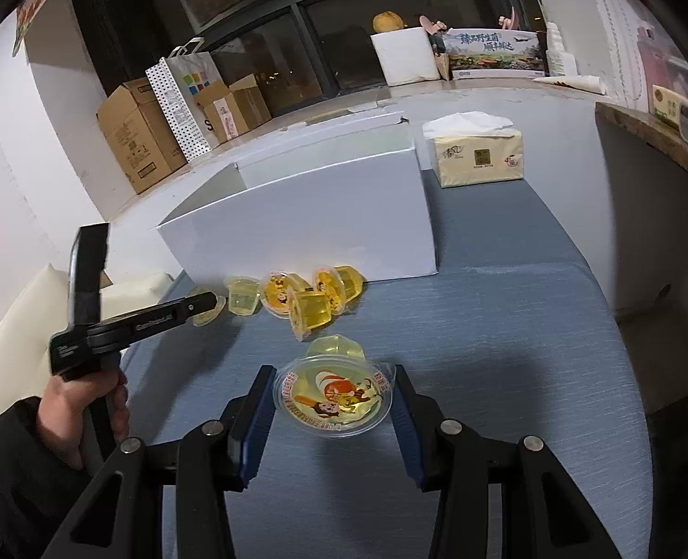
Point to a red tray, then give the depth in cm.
Not in this picture
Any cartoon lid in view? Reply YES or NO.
YES
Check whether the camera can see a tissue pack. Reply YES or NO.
YES
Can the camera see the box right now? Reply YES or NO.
YES
